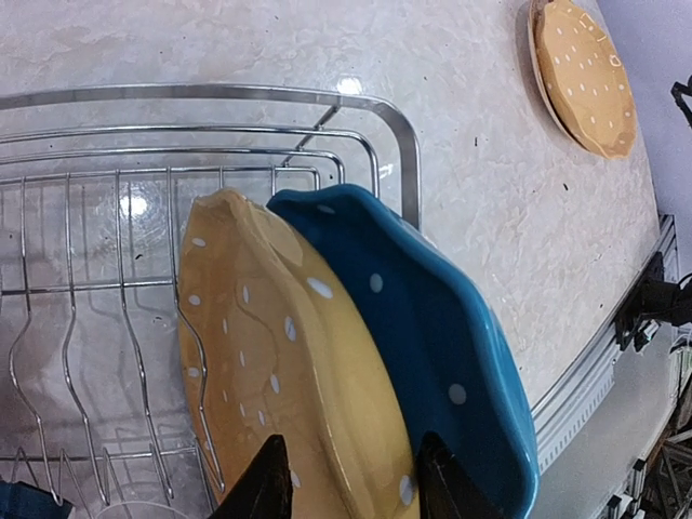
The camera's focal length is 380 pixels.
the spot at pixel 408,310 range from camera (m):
0.11
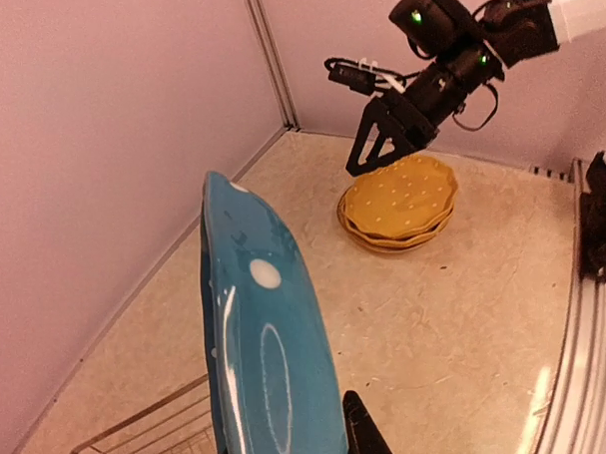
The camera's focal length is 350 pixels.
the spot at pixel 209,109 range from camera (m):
0.72
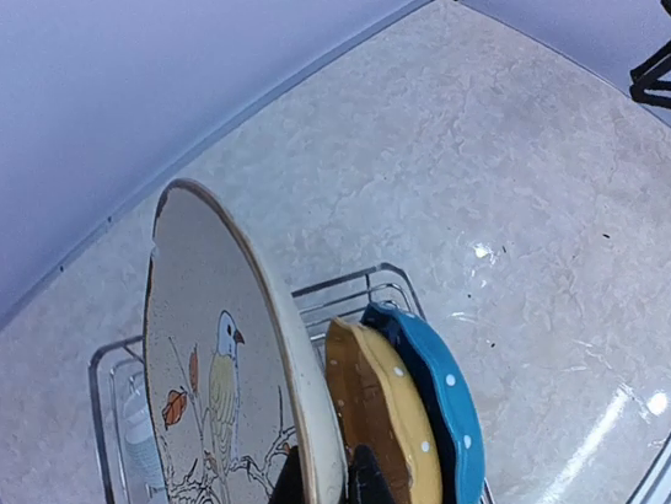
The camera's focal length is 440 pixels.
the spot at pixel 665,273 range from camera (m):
0.44
